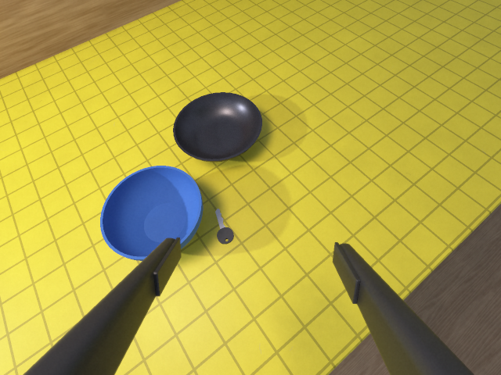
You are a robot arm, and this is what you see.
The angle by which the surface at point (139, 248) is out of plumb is 45 degrees.
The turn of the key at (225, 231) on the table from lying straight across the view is 81 degrees.
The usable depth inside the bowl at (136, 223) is 0.044 metres.
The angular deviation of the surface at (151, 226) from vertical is 90 degrees.
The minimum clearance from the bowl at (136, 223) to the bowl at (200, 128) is 0.032 metres.
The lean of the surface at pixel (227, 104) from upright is 41 degrees.
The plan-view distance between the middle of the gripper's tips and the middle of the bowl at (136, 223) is 0.148 metres.
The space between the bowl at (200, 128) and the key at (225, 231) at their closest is 0.063 metres.
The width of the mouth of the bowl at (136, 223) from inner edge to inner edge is 0.110 metres.
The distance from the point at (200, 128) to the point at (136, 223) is 0.172 metres.
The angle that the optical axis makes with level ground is 61 degrees.
